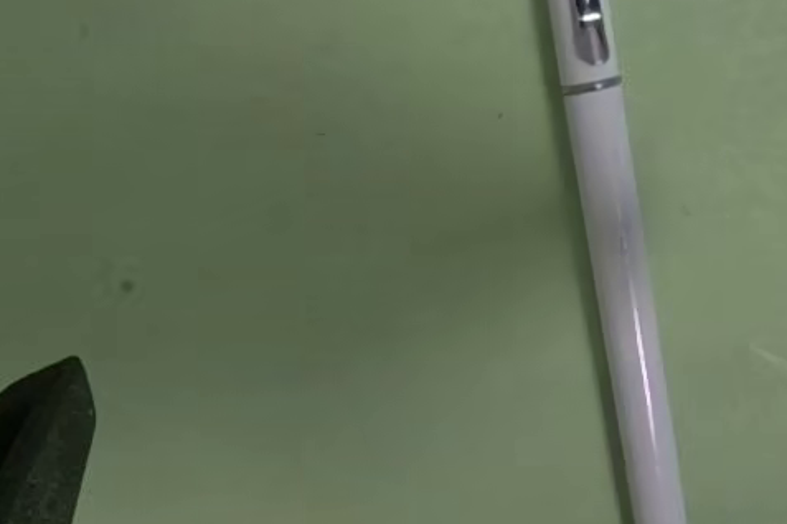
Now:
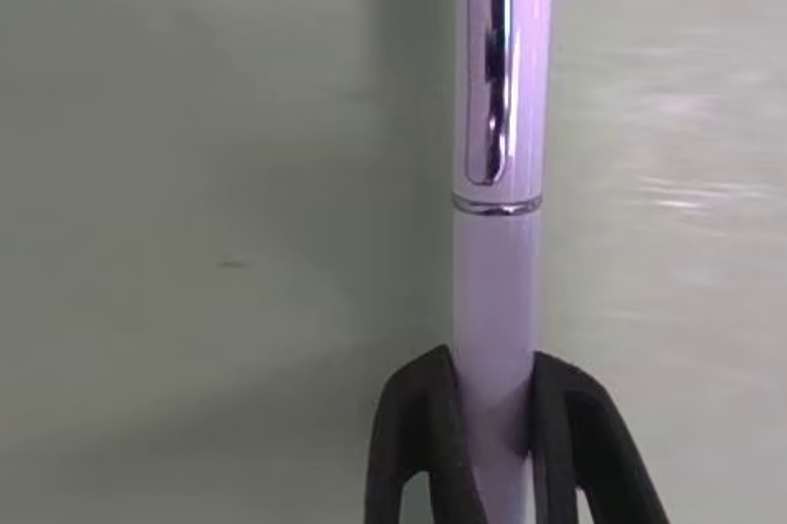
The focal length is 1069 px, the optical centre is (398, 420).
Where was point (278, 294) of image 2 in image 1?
[554, 155]
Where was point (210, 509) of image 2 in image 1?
[496, 334]
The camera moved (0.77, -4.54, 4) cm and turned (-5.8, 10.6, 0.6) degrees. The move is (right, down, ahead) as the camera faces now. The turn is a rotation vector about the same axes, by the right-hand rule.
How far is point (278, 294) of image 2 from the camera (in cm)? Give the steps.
Match in image 1: (554, 155)
Lens distortion: small
With the camera's turn undone = (554, 155) rotated by (5.8, -10.6, -0.6) degrees = (353, 39)
Parallax in y = 39 - 294 = -255 px
Pixels from centre = 39 - 420 = -381 px
Depth = (focal length * move down - pixels from centre * move ahead) / parallax = (1069 * (-4.54) - (-381) * 4) / (-255) = (-4853.26 - (-1524)) / (-255) = -3329.26 / (-255) = 13.1 cm
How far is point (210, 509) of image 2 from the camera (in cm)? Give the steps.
Match in image 1: (496, 334)
Lens distortion: small
With the camera's turn undone = (496, 334) rotated by (5.8, -10.6, -0.6) degrees = (296, 223)
Parallax in y = 223 - 509 = -286 px
Pixels from centre = 223 - 420 = -197 px
Depth = (focal length * move down - pixels from centre * move ahead) / parallax = (1069 * (-4.54) - (-197) * 4) / (-286) = (-4853.26 - (-788)) / (-286) = -4065.26 / (-286) = 14.2 cm
